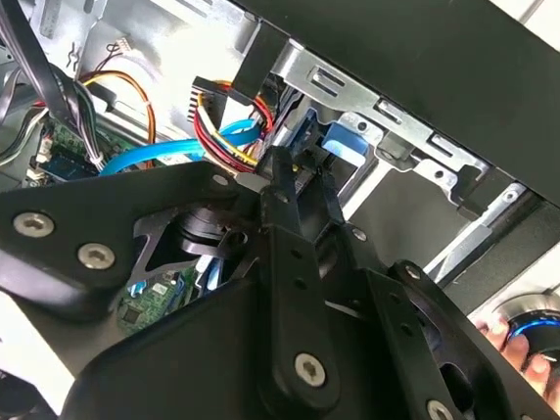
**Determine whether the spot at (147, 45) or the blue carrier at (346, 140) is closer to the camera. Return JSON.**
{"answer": "blue carrier at (346, 140)"}

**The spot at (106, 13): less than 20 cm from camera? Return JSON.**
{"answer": false}

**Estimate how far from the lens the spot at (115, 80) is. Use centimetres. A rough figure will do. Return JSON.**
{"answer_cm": 28}

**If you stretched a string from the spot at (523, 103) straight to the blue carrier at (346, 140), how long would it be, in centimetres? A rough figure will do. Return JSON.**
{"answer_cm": 6}

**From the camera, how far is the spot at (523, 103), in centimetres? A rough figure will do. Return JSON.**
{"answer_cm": 12}

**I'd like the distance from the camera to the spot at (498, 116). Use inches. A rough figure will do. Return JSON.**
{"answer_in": 5}

